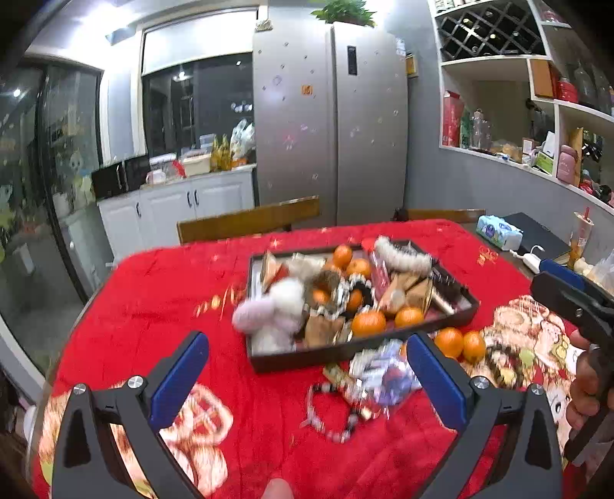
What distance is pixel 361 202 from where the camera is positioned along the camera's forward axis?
1.346 metres

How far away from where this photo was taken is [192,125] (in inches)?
62.25

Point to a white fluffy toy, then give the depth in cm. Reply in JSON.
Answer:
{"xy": [268, 311], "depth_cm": 24.8}

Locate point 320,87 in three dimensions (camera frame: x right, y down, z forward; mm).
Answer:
(66, -918, 977)

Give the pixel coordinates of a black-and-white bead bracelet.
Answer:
(330,414)

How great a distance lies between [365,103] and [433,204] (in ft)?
2.270

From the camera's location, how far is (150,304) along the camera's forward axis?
33.1 centimetres

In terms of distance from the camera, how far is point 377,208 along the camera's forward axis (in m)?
1.385

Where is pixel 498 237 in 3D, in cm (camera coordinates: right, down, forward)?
(54.8, -7.4, 51.1)

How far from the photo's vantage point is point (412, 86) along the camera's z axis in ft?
3.419

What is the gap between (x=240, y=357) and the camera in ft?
0.853

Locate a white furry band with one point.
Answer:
(403, 257)

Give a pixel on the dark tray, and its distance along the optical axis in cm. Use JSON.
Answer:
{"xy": [264, 364], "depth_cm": 23.1}

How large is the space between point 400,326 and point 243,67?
214.4 cm

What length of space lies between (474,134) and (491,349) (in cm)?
111.9

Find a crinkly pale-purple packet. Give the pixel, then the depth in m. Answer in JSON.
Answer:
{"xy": [387, 376], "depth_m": 0.209}

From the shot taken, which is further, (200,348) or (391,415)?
(391,415)

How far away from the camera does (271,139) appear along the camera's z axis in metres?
1.079

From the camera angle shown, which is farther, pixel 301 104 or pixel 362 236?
pixel 301 104

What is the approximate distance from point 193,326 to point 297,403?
0.186 meters

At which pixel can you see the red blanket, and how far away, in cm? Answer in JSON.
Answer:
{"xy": [172, 299], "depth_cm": 34.8}

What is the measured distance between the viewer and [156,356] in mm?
247

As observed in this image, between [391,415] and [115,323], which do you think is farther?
[115,323]
